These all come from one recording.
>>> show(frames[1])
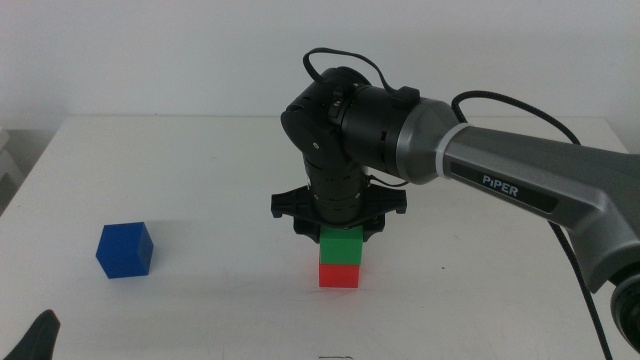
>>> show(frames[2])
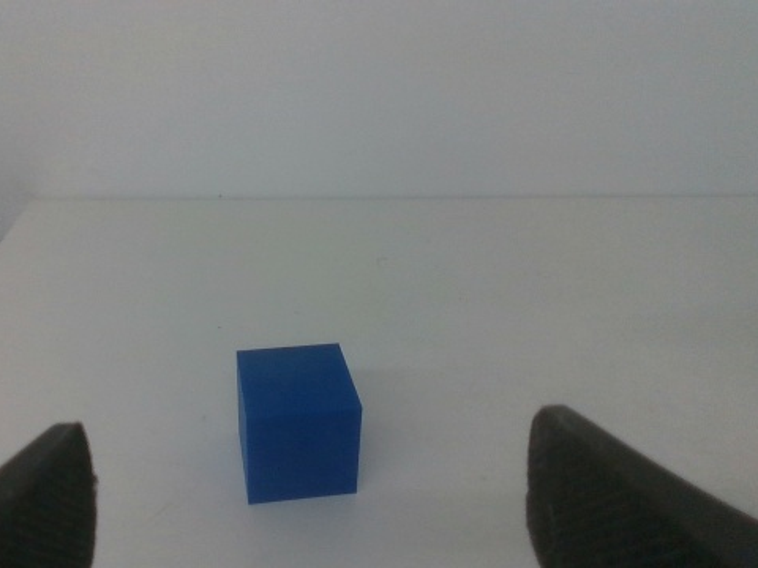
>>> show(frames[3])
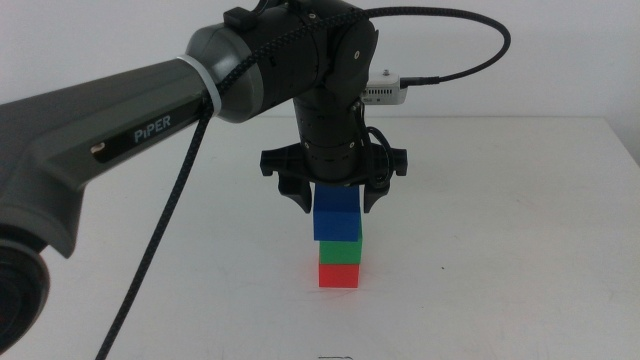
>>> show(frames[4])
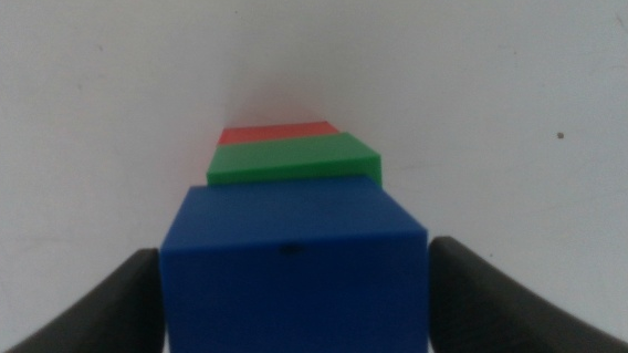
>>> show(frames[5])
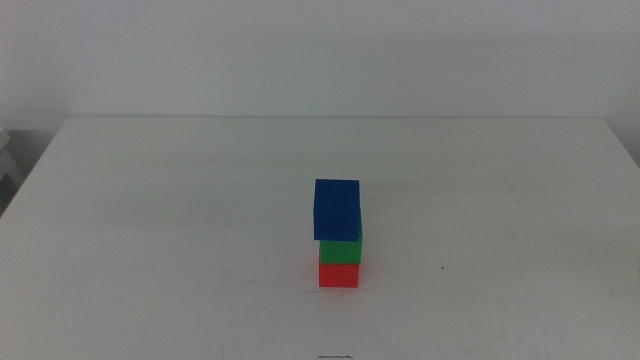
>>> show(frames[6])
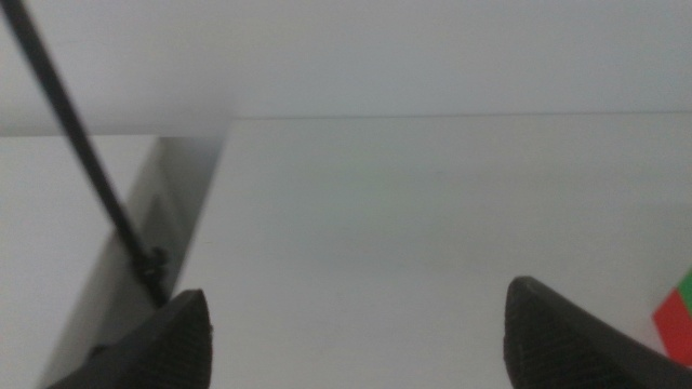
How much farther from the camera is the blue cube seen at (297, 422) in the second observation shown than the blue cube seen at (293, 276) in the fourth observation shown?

19.3 cm

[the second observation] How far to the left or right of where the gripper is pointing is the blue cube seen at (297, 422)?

0.2 cm left

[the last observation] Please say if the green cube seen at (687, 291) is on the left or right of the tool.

right

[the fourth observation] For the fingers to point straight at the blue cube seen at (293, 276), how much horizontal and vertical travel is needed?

0.2 cm left and 0.5 cm up

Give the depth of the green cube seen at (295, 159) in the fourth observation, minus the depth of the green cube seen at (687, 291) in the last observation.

-23.7 cm

